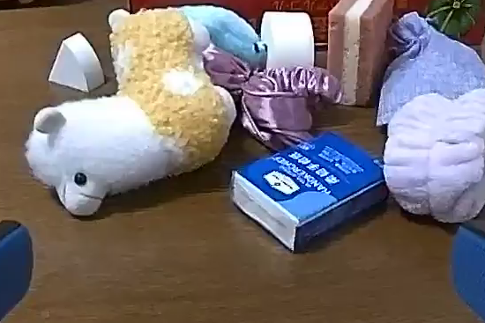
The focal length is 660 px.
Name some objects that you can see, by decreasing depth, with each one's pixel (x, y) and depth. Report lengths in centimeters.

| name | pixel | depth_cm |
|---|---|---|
| white triangular block | [76, 66] | 48.8 |
| purple satin scrunchie | [279, 106] | 39.4 |
| white plush alpaca toy | [166, 116] | 35.8 |
| blue tissue pack | [300, 194] | 33.1 |

